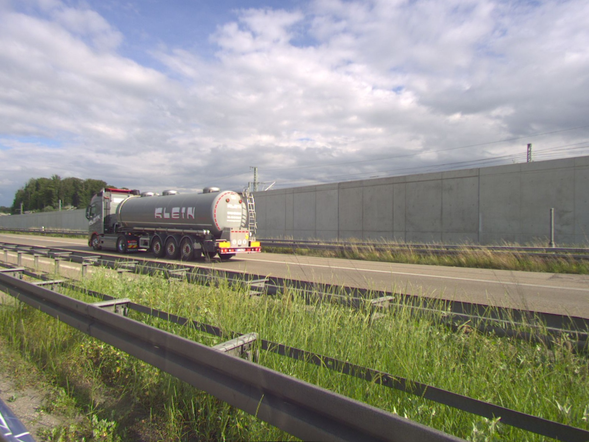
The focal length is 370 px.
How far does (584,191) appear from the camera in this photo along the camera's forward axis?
19305 millimetres

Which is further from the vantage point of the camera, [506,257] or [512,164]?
[512,164]

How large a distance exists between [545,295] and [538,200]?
14.4 m

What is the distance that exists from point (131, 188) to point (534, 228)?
23.3 m

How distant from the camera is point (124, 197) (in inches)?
850

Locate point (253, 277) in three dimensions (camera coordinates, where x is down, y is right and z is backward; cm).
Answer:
(170, -126, -1125)

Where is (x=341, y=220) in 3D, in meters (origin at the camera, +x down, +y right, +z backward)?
(-0.07, 3.64, -28.55)

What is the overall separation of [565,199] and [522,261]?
22.3 feet

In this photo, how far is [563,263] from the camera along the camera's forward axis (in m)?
15.0

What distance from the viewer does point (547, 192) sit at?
66.6ft

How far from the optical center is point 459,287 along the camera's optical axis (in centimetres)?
994

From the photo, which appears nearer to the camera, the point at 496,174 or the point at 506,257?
the point at 506,257

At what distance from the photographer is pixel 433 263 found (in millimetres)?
17732

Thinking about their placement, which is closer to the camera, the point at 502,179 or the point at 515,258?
the point at 515,258

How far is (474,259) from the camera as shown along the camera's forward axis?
1681 centimetres

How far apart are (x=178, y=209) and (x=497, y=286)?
1346 centimetres

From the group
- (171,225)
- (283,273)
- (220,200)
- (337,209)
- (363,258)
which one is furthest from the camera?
(337,209)

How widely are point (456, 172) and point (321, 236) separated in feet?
36.2

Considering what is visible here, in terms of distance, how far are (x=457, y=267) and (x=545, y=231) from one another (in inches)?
284

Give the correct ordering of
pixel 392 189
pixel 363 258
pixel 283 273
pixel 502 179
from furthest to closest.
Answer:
1. pixel 392 189
2. pixel 502 179
3. pixel 363 258
4. pixel 283 273

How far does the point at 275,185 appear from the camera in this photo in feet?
50.9

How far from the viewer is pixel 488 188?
2215 cm

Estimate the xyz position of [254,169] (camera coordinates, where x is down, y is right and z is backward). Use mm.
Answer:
(-8841, -7139, -64672)
